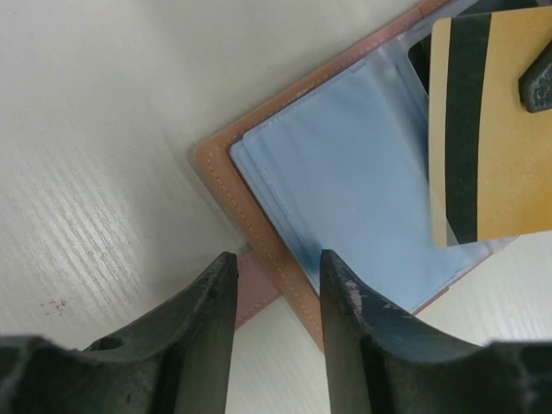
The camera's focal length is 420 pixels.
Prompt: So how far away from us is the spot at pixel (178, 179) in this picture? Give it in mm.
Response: 146

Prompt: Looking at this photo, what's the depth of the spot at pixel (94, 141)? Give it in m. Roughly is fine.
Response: 0.14

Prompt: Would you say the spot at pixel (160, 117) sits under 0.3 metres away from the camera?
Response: Yep.

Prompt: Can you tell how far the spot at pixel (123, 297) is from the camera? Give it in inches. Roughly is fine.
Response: 6

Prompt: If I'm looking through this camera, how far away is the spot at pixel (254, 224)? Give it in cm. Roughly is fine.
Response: 15

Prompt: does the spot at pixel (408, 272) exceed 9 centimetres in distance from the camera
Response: Yep.

